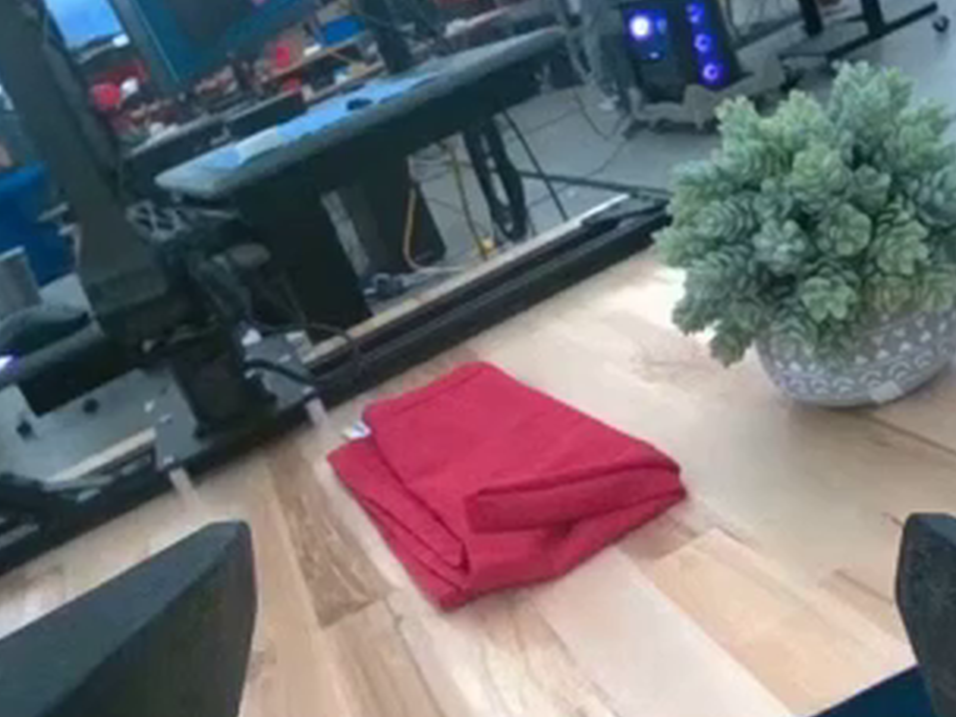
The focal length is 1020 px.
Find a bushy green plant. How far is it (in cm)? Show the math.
Position in the image: (825, 237)
Opposite edges: (792, 96), (865, 330)
Span in pixels = sqrt((865 - 792)^2 + (330 - 96)^2) = 245 px
Actual span ≈ 10.4 cm
Distance = focal length * actual span / span in pixels = 1020 * 10.4 / 245 = 43.3 cm
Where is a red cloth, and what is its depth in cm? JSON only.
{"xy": [501, 485], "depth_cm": 46.7}
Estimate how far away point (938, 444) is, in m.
0.42
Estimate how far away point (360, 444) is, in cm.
65.4
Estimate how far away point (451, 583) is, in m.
0.46
